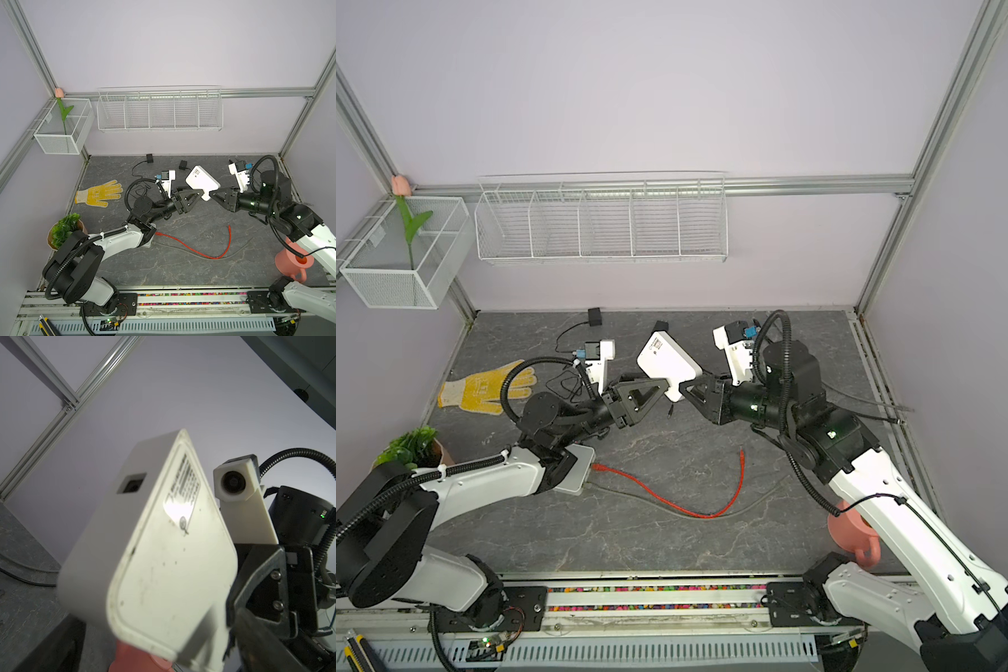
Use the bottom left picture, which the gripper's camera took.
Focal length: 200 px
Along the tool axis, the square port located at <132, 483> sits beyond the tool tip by 0.6 centimeters.
